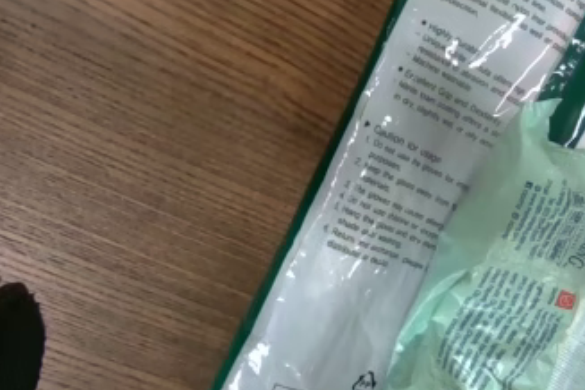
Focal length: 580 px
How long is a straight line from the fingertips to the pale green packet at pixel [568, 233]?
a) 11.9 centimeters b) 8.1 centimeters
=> b)
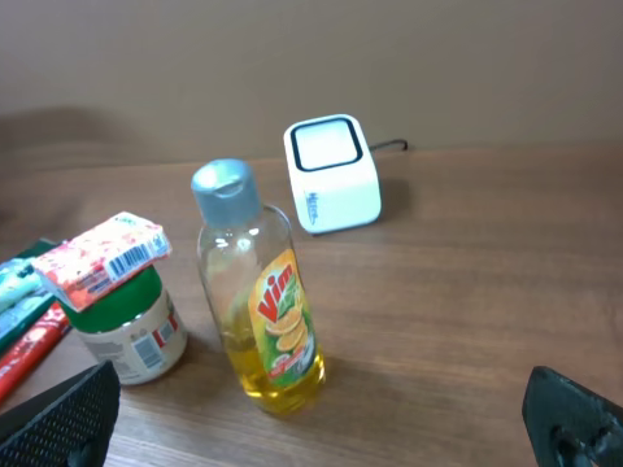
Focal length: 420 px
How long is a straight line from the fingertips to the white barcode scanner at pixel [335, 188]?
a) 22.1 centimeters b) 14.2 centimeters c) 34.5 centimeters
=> c)
